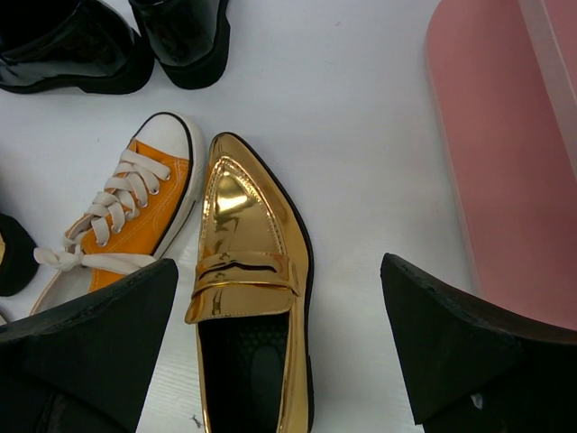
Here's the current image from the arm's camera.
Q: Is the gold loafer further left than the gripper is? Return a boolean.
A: True
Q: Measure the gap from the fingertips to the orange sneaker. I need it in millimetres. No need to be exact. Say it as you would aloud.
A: Two hundred thirty-two millimetres
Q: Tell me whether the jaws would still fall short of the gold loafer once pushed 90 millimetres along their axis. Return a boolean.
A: False
